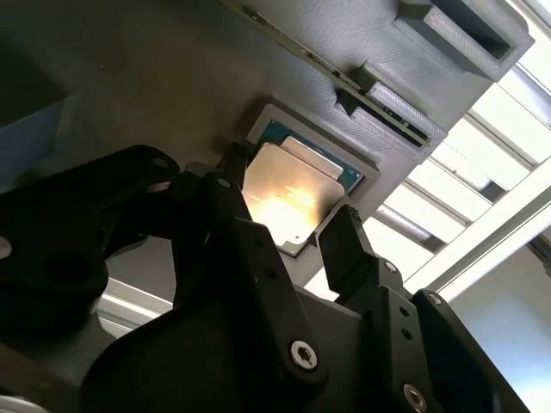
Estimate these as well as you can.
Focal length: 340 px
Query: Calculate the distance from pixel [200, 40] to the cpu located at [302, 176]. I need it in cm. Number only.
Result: 6.6
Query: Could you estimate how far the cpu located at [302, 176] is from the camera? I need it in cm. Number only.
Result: 14.2
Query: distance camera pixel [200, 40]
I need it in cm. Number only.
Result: 12.7
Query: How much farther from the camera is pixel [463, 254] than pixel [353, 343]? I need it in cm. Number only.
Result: 11.2
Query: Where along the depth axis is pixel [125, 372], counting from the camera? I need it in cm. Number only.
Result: 5.4
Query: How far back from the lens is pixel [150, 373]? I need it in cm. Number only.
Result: 5.6
